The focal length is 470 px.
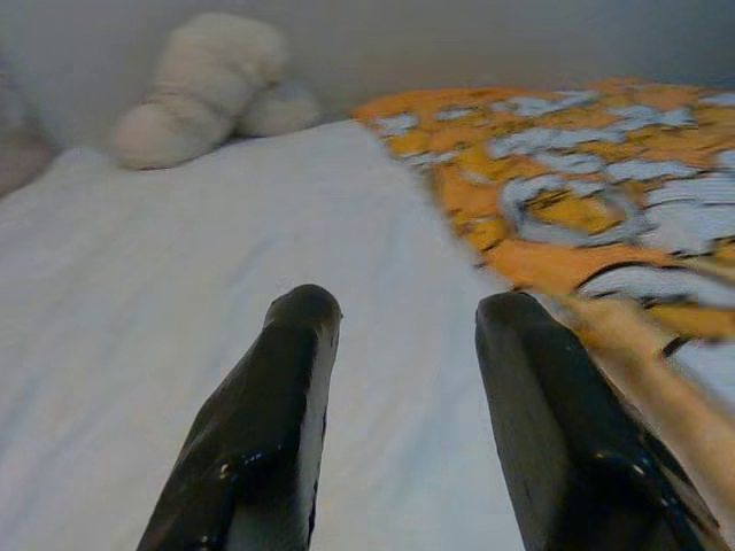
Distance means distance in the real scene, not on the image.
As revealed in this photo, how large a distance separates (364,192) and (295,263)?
0.231 meters

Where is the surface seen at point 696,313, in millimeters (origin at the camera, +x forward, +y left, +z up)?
(362, -254, -30)

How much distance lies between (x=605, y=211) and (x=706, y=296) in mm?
202

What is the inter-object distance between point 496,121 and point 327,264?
612mm

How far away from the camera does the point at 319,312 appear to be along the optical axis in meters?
0.090

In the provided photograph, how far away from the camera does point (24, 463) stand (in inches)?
12.86

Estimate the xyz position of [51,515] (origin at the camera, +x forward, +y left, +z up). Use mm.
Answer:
(289, 199, -149)

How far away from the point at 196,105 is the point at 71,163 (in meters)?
0.328

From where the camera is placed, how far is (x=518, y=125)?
930 millimetres

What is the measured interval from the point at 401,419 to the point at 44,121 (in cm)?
115.6

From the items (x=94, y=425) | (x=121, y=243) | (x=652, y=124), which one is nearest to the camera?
(x=94, y=425)

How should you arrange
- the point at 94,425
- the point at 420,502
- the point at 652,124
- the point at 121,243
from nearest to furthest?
the point at 420,502 → the point at 94,425 → the point at 121,243 → the point at 652,124

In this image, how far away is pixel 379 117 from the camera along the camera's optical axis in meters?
1.090

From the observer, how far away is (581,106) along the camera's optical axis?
3.348 feet

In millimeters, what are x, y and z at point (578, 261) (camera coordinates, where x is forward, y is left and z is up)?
(448, -199, 14)

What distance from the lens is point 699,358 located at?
1.053 ft

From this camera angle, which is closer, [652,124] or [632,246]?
[632,246]

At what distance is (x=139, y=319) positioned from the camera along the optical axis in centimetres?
47.6

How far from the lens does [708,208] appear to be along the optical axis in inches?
20.89

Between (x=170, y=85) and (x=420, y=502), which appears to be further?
(x=170, y=85)

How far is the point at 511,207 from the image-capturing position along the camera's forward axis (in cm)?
59.1

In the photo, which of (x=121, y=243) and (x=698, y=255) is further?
(x=121, y=243)

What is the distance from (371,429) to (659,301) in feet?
0.843
